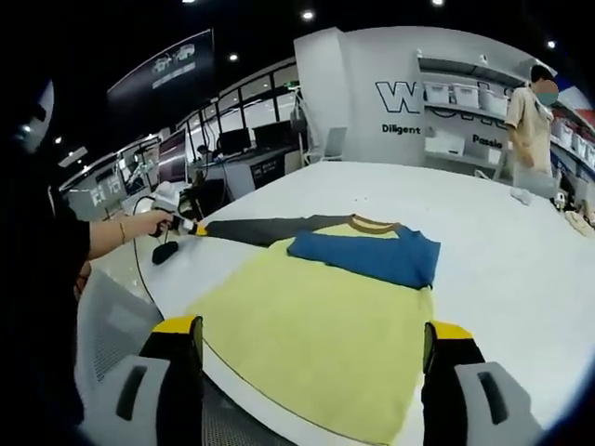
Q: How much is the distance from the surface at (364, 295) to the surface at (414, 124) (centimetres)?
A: 262.2
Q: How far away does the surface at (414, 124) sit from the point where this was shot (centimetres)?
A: 200.3
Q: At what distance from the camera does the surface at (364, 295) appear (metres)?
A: 0.287
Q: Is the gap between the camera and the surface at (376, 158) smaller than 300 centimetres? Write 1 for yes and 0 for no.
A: 1
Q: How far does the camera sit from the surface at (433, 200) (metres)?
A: 0.549
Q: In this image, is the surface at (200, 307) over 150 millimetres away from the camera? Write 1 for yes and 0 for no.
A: 1
